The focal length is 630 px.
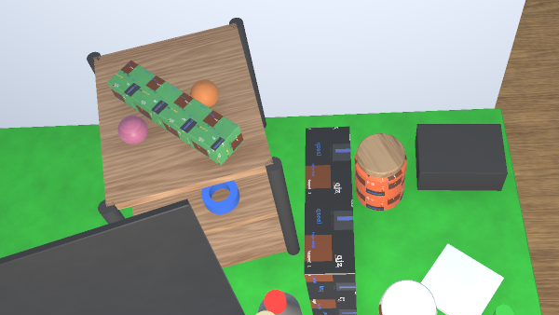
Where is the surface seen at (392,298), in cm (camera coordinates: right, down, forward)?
(15.3, 19.0, 85.1)

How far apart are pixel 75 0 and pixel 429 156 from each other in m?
0.647

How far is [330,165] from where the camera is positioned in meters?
0.825

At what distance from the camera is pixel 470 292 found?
38.77 inches

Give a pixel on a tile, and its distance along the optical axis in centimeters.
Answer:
(461, 286), 99.1 centimeters

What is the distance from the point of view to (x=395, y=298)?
2.792 ft

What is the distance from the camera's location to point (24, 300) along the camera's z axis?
684mm

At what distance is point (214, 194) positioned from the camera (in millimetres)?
972

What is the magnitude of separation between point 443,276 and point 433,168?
6.99 inches

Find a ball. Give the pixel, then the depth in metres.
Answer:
(205, 92), 0.864 metres

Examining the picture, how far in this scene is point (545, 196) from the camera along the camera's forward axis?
6.061 feet

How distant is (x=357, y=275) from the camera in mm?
1031

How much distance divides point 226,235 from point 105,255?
433 millimetres

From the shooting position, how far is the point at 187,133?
2.727 feet

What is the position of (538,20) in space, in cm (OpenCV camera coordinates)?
(91.6, -48.6, 220.4)

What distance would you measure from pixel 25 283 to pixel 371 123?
0.709 metres
